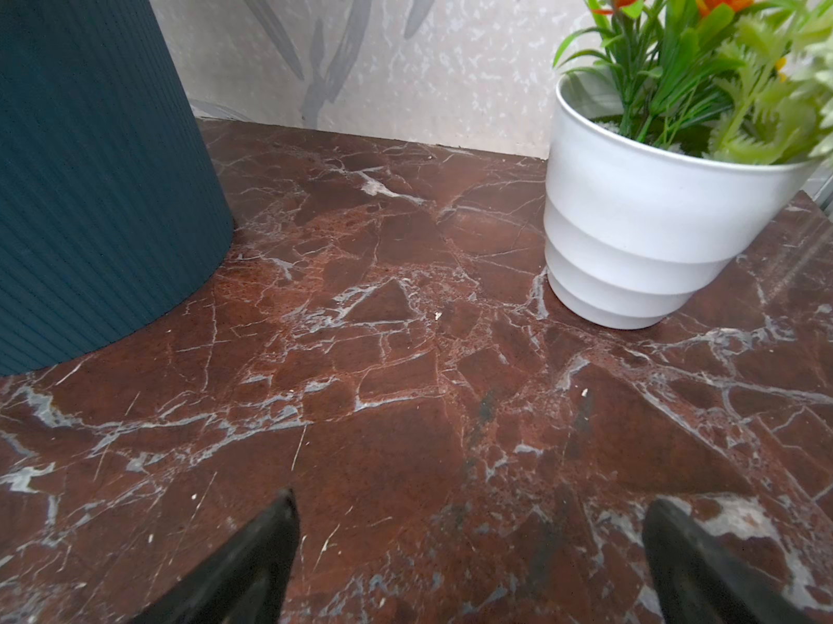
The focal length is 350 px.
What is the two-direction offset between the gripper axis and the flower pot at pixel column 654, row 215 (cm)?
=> right 8.7 cm, up 5.4 cm
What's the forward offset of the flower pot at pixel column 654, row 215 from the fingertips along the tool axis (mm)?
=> approx. 98 mm
